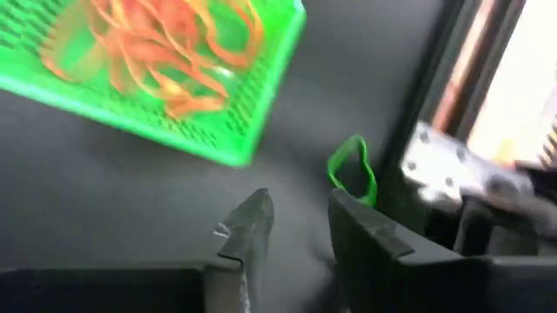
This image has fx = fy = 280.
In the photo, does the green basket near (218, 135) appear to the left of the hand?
yes
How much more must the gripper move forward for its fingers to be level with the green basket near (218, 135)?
approx. 10.3 centimeters
